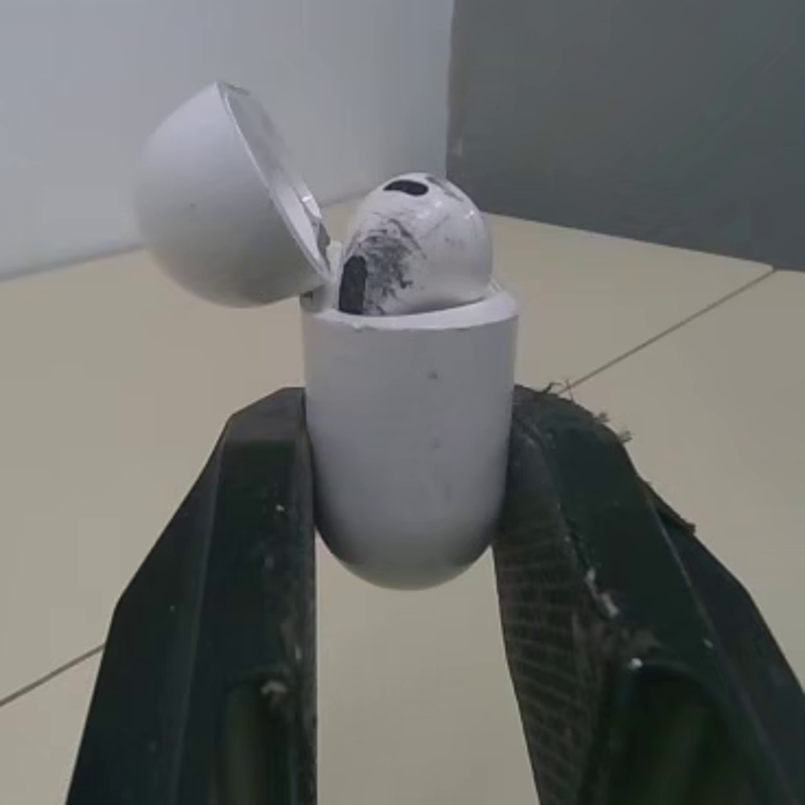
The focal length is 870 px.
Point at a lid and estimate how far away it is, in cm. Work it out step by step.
Location: (224, 224)
Endpoints: (173, 115), (273, 302)
Apparent size = sqrt((273 - 173)^2 + (302 - 115)^2) = 212 px
Physical size ≈ 1.9 cm
Distance from the camera = focal length * physical size / apparent size = 870 * 1.9 / 212 = 7.8 cm
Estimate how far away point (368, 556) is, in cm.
8.0
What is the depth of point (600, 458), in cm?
7.4
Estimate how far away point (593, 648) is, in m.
0.062
